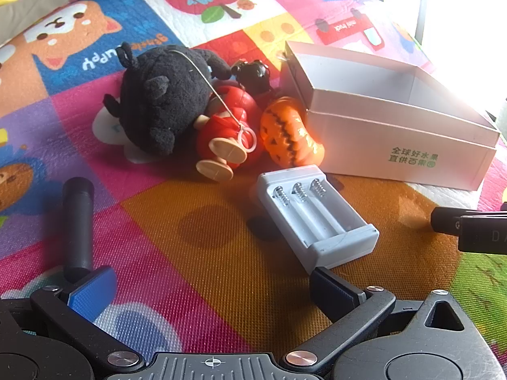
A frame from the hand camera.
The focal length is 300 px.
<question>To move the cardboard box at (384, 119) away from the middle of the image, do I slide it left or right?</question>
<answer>right</answer>
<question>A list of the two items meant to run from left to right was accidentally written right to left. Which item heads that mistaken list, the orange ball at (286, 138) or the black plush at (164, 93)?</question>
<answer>the orange ball</answer>
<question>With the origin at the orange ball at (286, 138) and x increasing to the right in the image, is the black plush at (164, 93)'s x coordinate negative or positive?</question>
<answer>negative</answer>
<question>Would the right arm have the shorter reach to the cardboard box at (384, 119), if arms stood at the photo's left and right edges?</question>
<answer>yes</answer>
